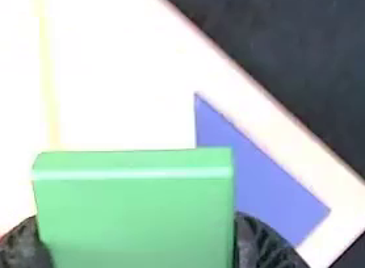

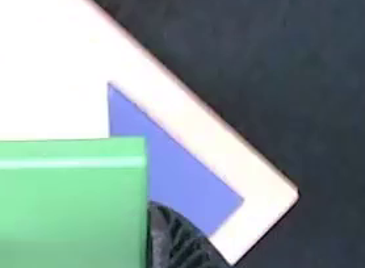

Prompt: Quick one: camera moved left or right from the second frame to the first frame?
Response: Left.

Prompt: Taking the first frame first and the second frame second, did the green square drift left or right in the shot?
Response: Left.

